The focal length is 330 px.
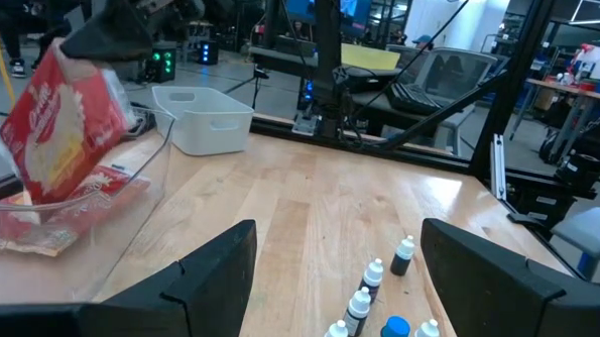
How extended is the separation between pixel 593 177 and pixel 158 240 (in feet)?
2.967

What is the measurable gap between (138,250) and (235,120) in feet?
1.039

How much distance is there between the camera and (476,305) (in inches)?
3.01

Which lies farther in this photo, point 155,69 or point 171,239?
point 155,69

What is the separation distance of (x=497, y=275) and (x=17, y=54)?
16.723ft

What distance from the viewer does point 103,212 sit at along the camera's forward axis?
345mm

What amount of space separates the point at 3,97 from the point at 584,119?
19.669 feet

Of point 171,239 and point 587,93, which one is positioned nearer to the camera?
point 171,239

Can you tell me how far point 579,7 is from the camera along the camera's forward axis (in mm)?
4383

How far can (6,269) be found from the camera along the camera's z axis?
298mm

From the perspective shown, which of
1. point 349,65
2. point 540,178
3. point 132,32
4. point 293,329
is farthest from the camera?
point 349,65

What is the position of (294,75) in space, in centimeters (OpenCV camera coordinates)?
(-1.7, -33.8, 119.2)

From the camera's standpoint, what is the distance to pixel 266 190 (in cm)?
51.9

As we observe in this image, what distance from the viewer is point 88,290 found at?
29.3 cm

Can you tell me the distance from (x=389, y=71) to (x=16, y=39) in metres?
4.435

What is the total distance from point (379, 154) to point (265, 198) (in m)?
0.366

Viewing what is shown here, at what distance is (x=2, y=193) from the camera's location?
1.285 feet

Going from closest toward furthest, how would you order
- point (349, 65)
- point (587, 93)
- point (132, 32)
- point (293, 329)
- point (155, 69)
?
1. point (293, 329)
2. point (132, 32)
3. point (349, 65)
4. point (587, 93)
5. point (155, 69)

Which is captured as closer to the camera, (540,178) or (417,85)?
(540,178)

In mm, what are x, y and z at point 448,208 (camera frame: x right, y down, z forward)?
(263, 71, 569)

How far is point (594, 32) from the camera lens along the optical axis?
4240 mm

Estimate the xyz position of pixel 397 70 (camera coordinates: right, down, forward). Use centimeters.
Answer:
(40.8, -40.9, 135.2)

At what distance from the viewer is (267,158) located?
0.640 m
